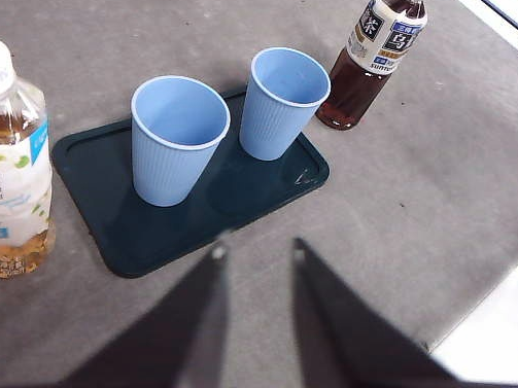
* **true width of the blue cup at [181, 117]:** 8 cm.
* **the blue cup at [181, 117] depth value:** 45 cm.
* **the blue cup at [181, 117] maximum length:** 12 cm.
